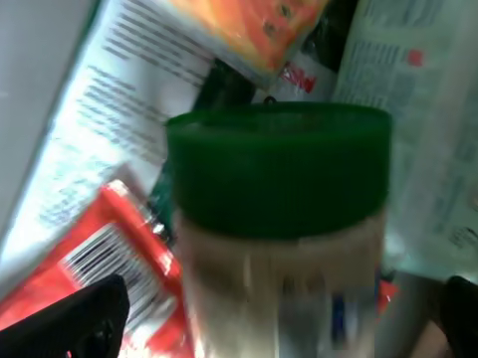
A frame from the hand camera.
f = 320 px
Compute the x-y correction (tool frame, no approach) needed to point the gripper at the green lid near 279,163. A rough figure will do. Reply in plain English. Move 0 cm to the right and 5 cm up to align with the green lid near 279,163.
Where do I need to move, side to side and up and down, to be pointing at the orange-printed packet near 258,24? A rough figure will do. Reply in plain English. Adjust 1 cm to the left and 7 cm up.
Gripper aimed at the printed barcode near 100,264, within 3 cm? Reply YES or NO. NO
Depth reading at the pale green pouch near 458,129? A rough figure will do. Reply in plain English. About 12 cm from the camera.
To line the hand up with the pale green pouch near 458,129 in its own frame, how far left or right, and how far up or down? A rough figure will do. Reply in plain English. In gripper coordinates, pointing the fingers straight at the pale green pouch near 458,129 calls for a shift of 7 cm to the right and 4 cm up.
